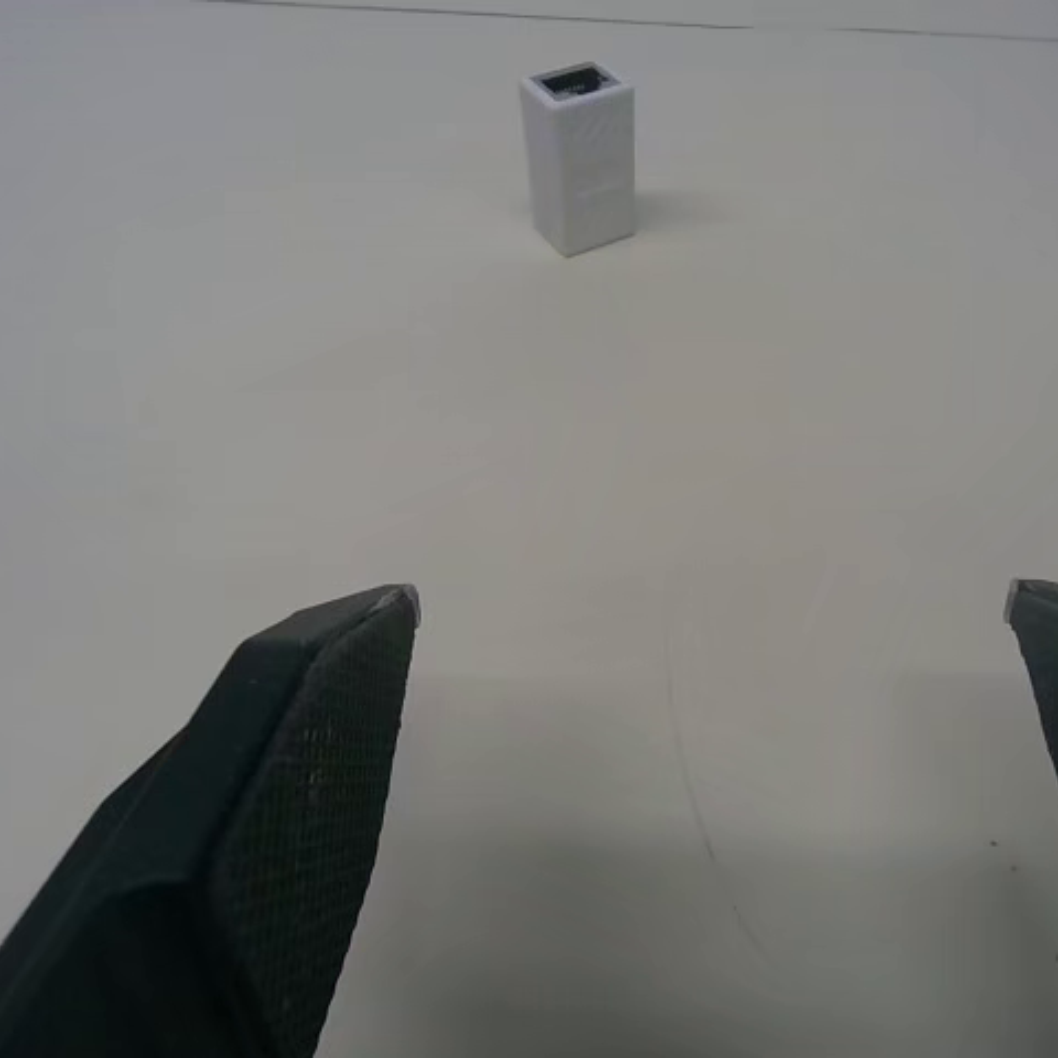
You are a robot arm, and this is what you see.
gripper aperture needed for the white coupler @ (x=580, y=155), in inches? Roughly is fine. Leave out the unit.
1
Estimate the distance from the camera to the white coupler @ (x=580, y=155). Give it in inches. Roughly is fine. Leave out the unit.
7
